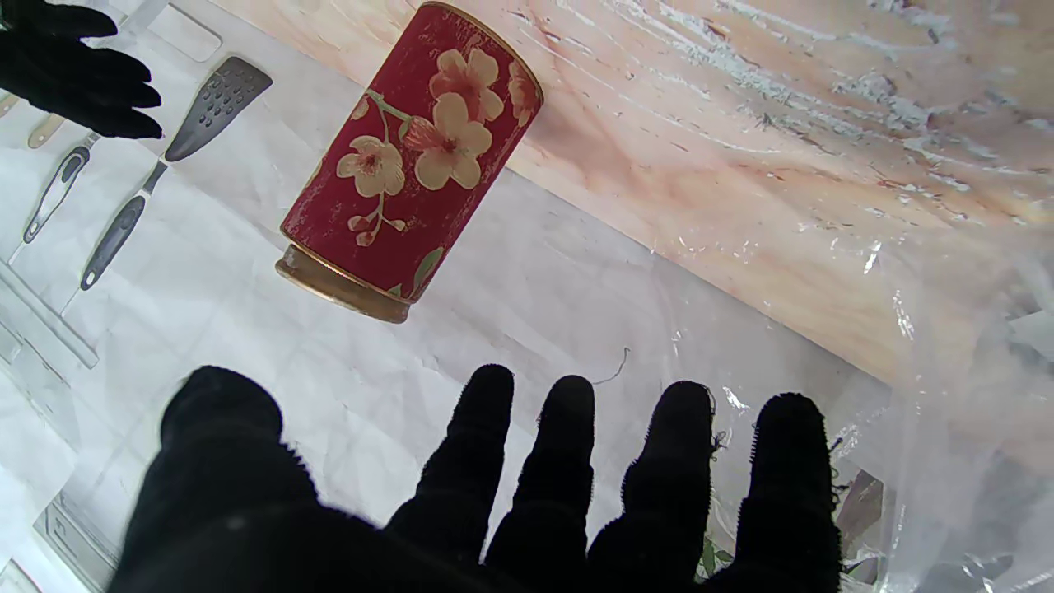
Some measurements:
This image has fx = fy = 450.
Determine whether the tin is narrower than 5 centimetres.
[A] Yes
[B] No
[B] No
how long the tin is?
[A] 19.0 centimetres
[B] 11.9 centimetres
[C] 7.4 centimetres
[A] 19.0 centimetres
